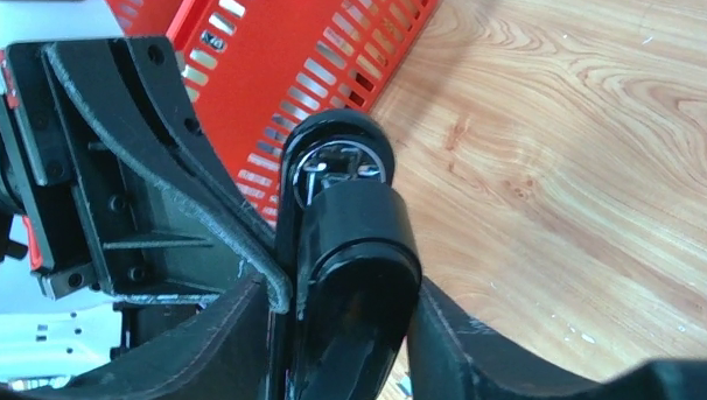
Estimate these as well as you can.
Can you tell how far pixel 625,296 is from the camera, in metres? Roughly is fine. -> roughly 0.33 m
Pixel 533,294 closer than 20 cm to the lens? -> no
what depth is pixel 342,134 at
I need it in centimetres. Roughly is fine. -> roughly 15 cm
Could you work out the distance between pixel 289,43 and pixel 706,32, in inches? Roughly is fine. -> roughly 12 in
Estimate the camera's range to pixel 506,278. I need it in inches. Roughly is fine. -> roughly 15 in
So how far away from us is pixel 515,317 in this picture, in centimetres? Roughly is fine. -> roughly 37 cm
